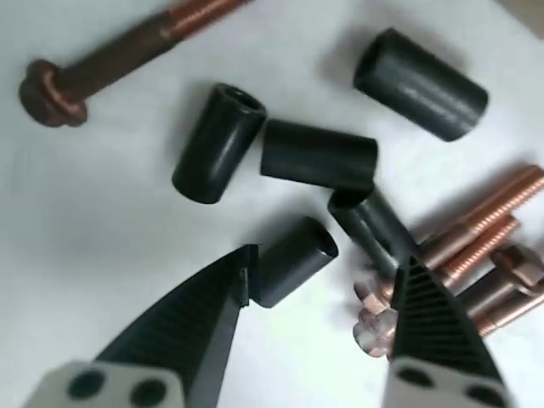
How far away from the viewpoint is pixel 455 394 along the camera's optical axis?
0.235 ft

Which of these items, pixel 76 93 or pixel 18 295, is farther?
pixel 18 295

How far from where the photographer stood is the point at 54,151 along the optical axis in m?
0.127

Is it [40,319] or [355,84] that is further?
[40,319]

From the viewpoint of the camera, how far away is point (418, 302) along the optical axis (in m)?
0.103

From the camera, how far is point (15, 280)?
0.157m

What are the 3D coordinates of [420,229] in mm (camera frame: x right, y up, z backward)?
(50, -9, -136)

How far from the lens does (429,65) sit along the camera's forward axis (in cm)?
9.3

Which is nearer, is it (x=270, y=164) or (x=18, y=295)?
(x=270, y=164)

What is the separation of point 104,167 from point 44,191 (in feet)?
0.084

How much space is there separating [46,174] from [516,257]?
16.5 centimetres

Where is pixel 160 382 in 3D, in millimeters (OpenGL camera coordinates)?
(-23, -34, -74)

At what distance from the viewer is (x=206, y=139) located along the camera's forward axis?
0.347 feet

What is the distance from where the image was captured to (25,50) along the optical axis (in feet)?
0.364

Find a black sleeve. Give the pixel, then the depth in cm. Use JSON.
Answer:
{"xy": [293, 259], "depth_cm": 13.2}

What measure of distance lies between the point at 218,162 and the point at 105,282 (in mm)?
82

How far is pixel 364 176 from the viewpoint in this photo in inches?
4.36

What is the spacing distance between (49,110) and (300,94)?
0.073 metres
